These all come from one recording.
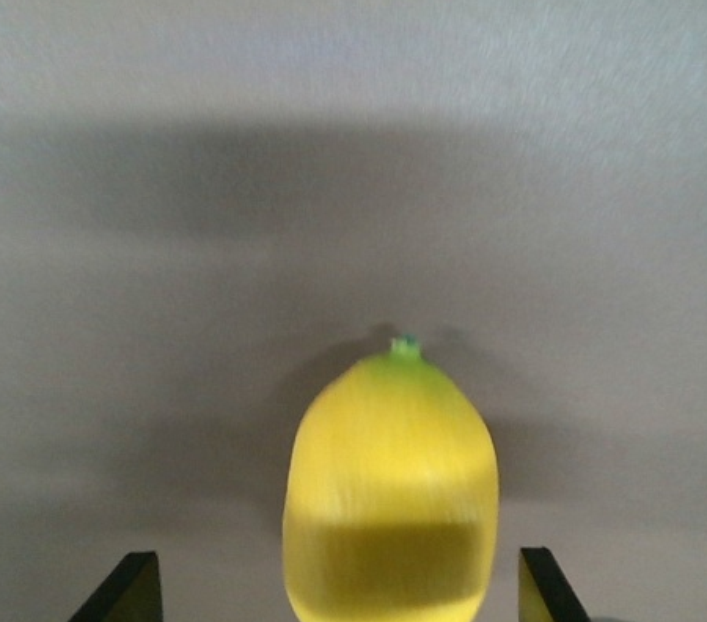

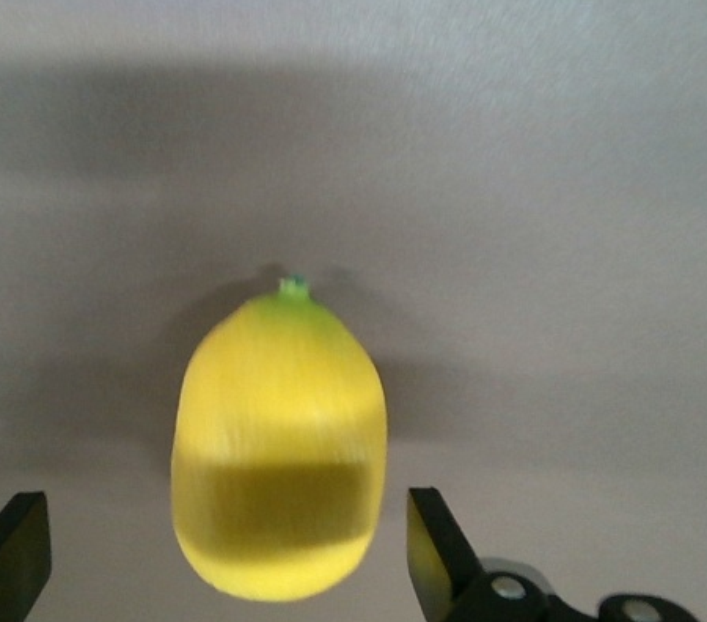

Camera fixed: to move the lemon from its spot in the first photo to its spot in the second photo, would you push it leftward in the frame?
Yes.
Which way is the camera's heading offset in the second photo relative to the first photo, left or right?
Right.
